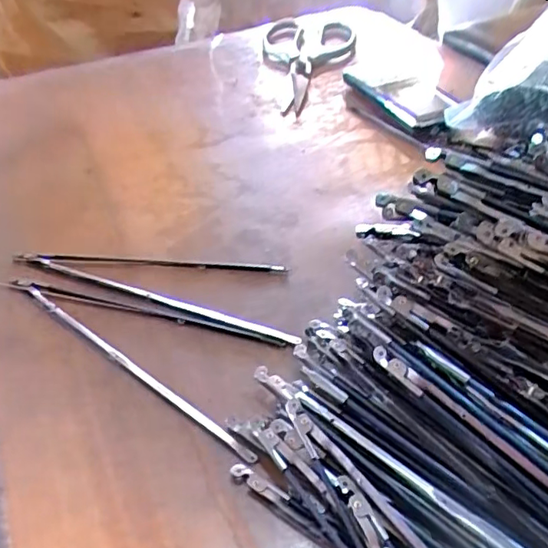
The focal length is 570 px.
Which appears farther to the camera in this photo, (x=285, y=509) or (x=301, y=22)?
(x=301, y=22)

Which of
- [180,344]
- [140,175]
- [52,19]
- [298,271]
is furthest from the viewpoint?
[52,19]

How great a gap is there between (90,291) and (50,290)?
0.023m

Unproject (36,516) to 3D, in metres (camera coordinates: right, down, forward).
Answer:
(-0.098, 0.101, 0.236)

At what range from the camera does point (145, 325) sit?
31.6cm

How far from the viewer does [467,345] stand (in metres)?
0.226

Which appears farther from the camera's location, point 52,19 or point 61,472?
point 52,19

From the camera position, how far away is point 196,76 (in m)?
0.548

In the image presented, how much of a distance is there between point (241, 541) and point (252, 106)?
1.245 feet

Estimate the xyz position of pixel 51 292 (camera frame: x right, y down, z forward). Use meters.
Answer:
(-0.130, 0.011, 0.333)

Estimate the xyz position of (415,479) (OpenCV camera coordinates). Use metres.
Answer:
(0.056, 0.081, 0.225)

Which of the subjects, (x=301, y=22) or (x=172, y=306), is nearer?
(x=172, y=306)

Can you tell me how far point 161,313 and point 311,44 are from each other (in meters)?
0.423

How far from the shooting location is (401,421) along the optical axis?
0.238 metres

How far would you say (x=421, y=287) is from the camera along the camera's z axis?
25.1 centimetres

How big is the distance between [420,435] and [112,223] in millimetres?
244

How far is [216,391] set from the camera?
28.2 cm

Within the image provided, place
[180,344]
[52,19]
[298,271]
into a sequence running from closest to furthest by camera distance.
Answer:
1. [180,344]
2. [298,271]
3. [52,19]

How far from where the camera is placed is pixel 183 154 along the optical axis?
453 millimetres

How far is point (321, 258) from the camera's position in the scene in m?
0.349

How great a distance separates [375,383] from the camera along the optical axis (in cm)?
25.0

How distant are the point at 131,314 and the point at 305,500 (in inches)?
5.78

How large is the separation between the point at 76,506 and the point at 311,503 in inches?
3.87
